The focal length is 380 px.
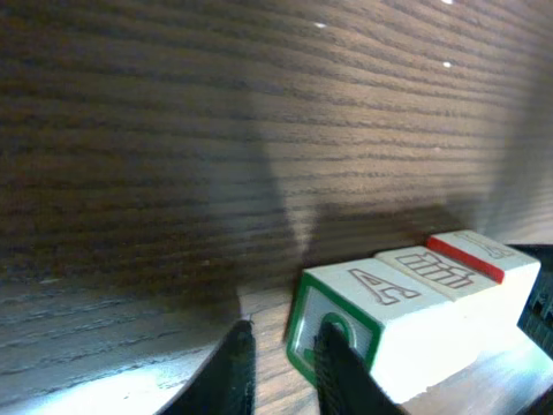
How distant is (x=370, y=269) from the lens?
0.11 meters

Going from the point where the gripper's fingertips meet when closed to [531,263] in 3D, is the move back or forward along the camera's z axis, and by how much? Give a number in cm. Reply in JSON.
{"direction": "forward", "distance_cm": 3.6}

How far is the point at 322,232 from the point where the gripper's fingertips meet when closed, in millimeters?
31

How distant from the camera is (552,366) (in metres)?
0.39

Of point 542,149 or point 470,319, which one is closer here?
point 470,319

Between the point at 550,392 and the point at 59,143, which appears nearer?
the point at 59,143

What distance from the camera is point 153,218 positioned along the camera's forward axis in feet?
0.25

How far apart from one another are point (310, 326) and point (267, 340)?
1.4cm

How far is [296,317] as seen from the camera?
0.358ft

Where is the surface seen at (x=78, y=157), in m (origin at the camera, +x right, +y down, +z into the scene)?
(-0.034, -0.009, 0.064)

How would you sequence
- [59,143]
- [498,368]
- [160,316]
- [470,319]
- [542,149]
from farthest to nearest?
1. [498,368]
2. [542,149]
3. [470,319]
4. [160,316]
5. [59,143]

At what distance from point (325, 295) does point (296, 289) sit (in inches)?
0.43

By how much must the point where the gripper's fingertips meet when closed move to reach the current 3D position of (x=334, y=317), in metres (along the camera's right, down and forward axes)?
(0.014, -0.005, 0.002)

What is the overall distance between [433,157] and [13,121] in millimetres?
115

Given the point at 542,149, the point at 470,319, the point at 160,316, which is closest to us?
the point at 160,316

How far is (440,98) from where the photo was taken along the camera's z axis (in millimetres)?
115

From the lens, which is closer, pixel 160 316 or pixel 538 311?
pixel 160 316

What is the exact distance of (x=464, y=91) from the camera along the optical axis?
0.400ft

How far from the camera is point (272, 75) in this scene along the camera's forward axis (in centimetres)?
8.0

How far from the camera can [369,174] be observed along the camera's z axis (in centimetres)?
10.9

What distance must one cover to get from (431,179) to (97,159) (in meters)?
0.10

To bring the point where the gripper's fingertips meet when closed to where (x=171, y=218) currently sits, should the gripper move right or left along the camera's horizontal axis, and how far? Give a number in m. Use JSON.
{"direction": "left", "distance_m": 0.023}

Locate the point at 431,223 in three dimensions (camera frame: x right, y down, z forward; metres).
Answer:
(0.058, 0.006, 0.138)

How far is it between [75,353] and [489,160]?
0.501 feet

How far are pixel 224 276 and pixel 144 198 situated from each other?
29 mm

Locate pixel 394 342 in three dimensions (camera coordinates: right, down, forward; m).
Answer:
(0.029, 0.033, 0.091)

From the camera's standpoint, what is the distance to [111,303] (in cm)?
7.7
